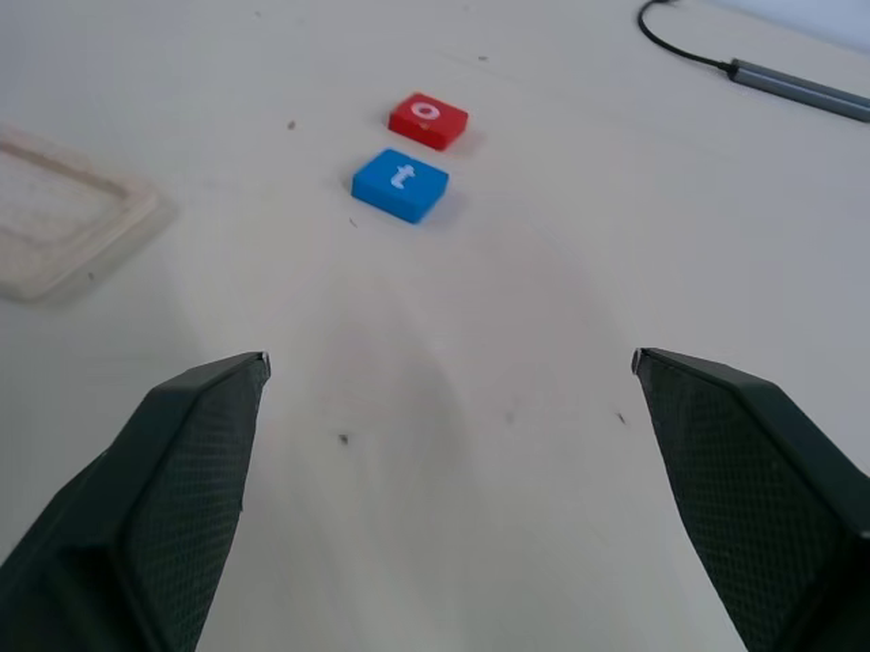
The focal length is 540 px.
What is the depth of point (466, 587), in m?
0.141
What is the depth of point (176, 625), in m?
0.065
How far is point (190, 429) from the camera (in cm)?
6.9
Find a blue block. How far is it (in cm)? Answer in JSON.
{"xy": [394, 182], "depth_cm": 23.8}
